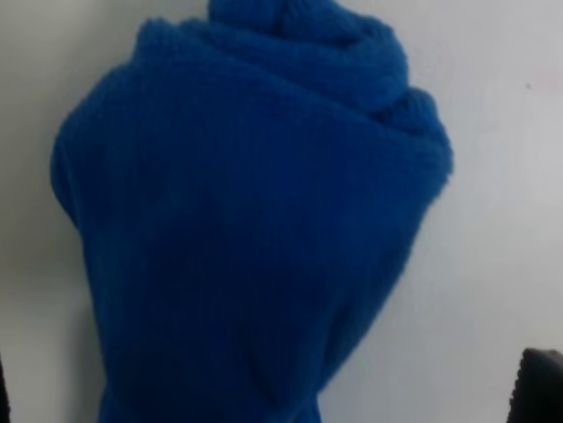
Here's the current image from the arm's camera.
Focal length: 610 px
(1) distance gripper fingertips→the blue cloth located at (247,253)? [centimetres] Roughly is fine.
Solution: 4 centimetres
